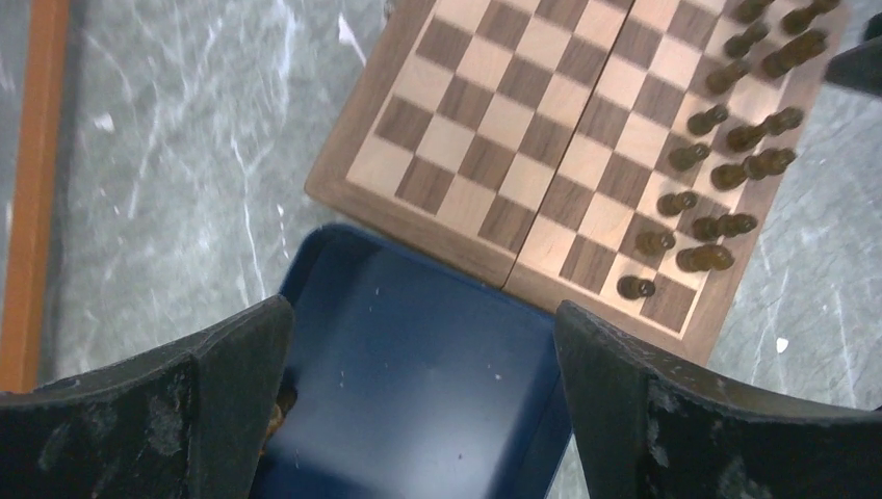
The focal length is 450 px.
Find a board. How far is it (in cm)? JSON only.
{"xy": [524, 99], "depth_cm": 29.8}
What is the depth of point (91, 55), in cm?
31.1
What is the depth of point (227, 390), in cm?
10.3
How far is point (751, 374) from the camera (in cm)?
31.8
